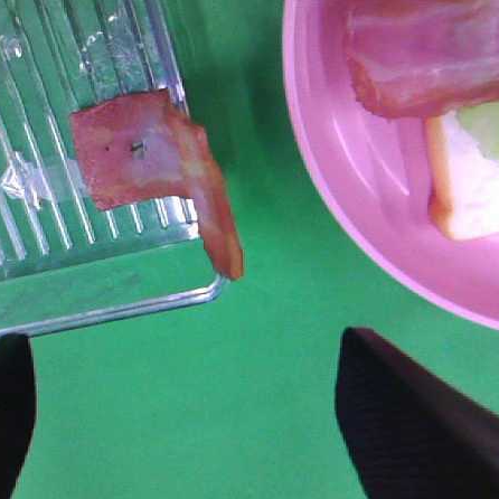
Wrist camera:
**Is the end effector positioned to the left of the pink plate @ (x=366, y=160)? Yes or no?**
Yes.

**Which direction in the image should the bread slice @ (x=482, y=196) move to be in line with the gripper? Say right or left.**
left

